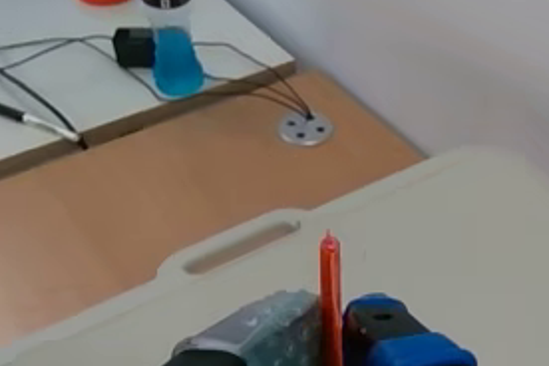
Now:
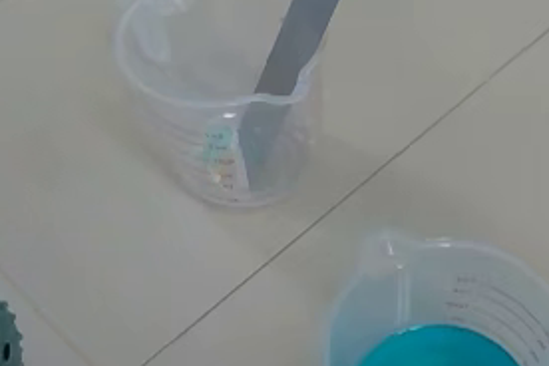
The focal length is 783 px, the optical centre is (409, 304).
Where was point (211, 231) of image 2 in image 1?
out of view
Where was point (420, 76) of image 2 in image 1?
out of view
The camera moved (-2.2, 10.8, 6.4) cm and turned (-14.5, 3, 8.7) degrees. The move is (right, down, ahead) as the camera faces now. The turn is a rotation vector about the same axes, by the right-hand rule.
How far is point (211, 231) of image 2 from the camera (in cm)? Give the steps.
Match in image 1: out of view, so can't triangulate
Depth by eye ≈ 39.8 cm
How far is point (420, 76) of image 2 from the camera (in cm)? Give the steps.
Match in image 1: out of view, so can't triangulate
Depth by eye ≈ 45.0 cm
